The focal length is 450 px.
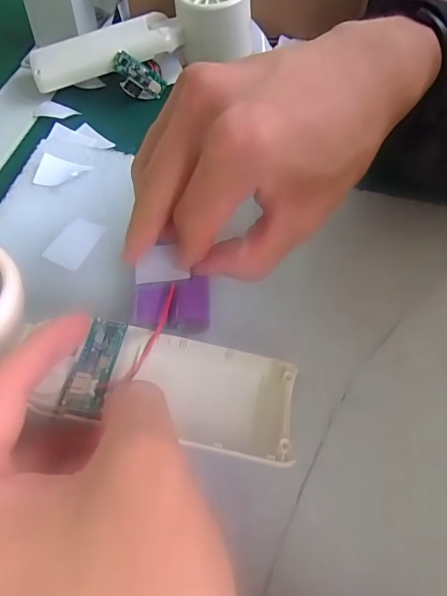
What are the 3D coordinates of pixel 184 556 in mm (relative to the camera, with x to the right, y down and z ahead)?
(-9, 57, 107)

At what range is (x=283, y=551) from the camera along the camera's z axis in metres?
0.17

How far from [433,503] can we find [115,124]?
0.28 metres

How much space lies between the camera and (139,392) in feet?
0.48

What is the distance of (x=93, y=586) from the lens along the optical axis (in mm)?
99

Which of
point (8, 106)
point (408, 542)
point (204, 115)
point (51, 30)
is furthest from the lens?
point (51, 30)

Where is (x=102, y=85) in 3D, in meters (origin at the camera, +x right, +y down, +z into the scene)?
(-0.092, -0.162, 0.324)

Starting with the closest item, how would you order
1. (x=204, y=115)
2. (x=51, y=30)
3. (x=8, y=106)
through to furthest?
(x=204, y=115)
(x=8, y=106)
(x=51, y=30)

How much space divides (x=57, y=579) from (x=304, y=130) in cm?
13.8

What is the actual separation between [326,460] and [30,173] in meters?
0.22

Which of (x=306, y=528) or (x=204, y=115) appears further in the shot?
(x=306, y=528)

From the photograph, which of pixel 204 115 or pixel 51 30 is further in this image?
pixel 51 30

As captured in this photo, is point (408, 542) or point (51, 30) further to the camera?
point (51, 30)

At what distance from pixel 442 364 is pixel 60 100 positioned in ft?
0.96

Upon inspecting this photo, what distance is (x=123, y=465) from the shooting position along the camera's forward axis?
11.8 cm

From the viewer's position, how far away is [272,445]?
0.18 meters

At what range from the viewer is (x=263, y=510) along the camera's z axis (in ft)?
0.57

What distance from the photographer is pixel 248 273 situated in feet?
0.61

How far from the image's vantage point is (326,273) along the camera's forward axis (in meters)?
0.23

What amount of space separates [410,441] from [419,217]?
0.13 m

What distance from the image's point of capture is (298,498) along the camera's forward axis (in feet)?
0.58

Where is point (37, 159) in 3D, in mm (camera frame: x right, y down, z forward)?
(-112, -84, 263)

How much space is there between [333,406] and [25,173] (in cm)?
21.2
